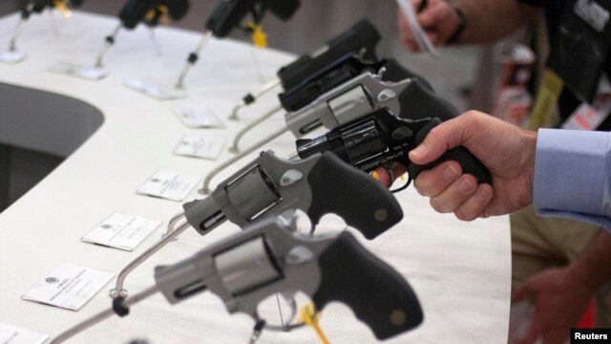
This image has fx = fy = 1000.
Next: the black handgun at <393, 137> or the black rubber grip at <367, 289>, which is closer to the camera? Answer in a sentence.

That's the black rubber grip.

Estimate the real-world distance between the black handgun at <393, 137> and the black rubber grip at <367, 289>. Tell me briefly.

Around 7.7 inches, point to point.

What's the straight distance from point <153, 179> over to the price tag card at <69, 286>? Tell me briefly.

About 7.8 inches apart.

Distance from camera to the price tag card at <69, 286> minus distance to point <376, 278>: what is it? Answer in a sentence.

It's 6.4 inches farther away.

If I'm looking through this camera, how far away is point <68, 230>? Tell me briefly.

34.4 inches, roughly.

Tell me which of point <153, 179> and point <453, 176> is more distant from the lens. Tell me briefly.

Farther: point <153, 179>

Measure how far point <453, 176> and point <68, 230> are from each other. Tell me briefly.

~13.2 inches

